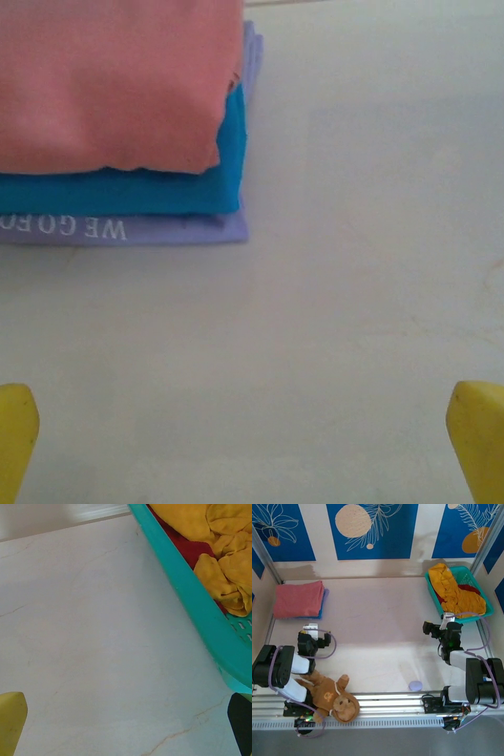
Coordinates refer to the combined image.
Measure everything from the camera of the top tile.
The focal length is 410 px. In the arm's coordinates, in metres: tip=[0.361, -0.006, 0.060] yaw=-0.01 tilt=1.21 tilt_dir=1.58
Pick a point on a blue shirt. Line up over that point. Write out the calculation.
Blue shirt: pixel (108, 194)
Spot straight below the gripper: (248, 469)
Error right in the image ≈ -0.055 m
Error up in the image ≈ 0.097 m
Image right, in the arm's axes = (cos(yaw), sin(yaw)) = (cos(-0.01), sin(-0.01)) = (1.000, -0.010)
Image up, in the arm's axes = (-sin(yaw), cos(yaw)) = (0.010, 1.000)
Move = error right × image right + error up × image up = -0.055 × (1.000, -0.010) + 0.097 × (0.010, 1.000) = (-0.054, 0.098) m
New position = tip + move = (0.361, -0.006) + (-0.054, 0.098) = (0.307, 0.092) m
Length of the move = √((-0.054)² + 0.098²) = 0.112 m
Lined up already (within 0.02 m)? 0.112 ≥ 0.02, so no
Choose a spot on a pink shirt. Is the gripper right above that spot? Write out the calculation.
Pink shirt: pixel (54, 84)
Spot straight below the gripper: (248, 469)
Error right in the image ≈ -0.062 m
Error up in the image ≈ 0.104 m
Image right, in the arm's axes = (cos(yaw), sin(yaw)) = (cos(-0.01), sin(-0.01)) = (1.000, -0.010)
Image up, in the arm's axes = (-sin(yaw), cos(yaw)) = (0.010, 1.000)
Move = error right × image right + error up × image up = -0.062 × (1.000, -0.010) + 0.104 × (0.010, 1.000) = (-0.061, 0.105) m
New position = tip + move = (0.361, -0.006) + (-0.061, 0.105) = (0.300, 0.099) m
Length of the move = √((-0.061)² + 0.105²) = 0.121 m
Lined up (within 0.02 m)? 0.121 ≥ 0.02, so no
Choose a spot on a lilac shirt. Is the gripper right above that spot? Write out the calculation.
Lilac shirt: pixel (160, 228)
Spot straight below the gripper: (248, 469)
Error right in the image ≈ -0.036 m
Error up in the image ≈ 0.096 m
Image right, in the arm's axes = (cos(yaw), sin(yaw)) = (cos(-0.01), sin(-0.01)) = (1.000, -0.010)
Image up, in the arm's axes = (-sin(yaw), cos(yaw)) = (0.010, 1.000)
Move = error right × image right + error up × image up = -0.036 × (1.000, -0.010) + 0.096 × (0.010, 1.000) = (-0.035, 0.096) m
New position = tip + move = (0.361, -0.006) + (-0.035, 0.096) = (0.326, 0.090) m
Length of the move = √((-0.035)² + 0.096²) = 0.102 m
Lined up (within 0.02 m)? 0.102 ≥ 0.02, so no
